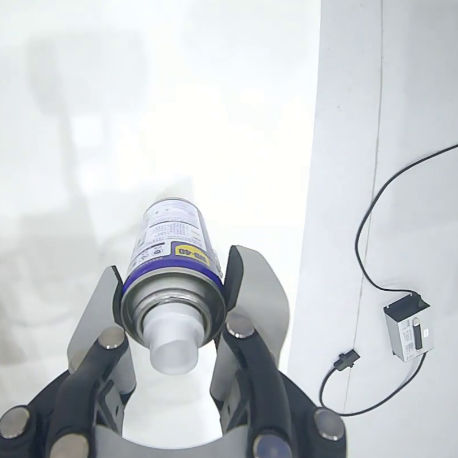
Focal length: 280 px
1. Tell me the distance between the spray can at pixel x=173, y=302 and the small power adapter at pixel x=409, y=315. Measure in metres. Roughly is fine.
1.13 metres
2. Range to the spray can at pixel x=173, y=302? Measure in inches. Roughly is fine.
4 inches
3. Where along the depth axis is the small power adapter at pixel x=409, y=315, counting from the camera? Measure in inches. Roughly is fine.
36 inches
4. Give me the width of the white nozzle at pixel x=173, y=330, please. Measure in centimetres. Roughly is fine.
2 centimetres
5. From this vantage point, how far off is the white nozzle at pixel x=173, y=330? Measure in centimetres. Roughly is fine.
10 centimetres
